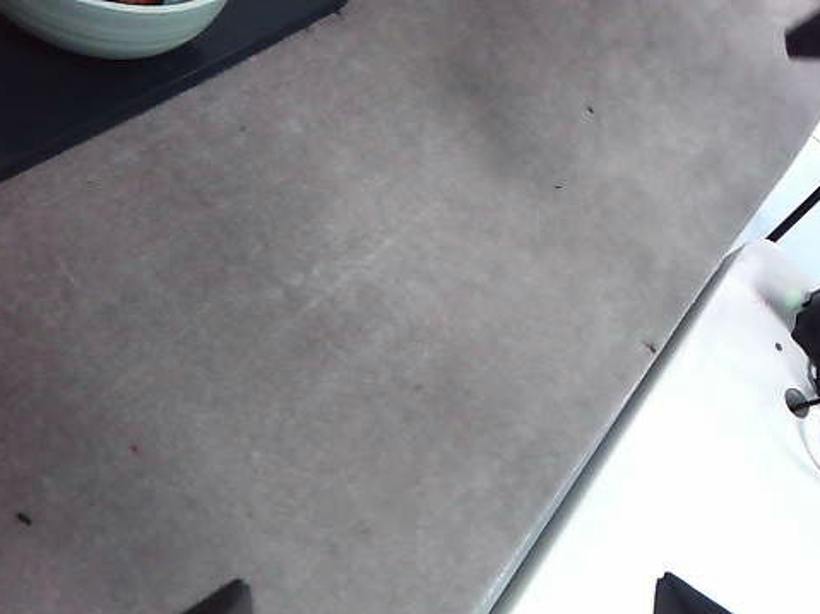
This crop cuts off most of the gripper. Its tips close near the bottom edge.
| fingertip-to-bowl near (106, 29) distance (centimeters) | 27.3 |
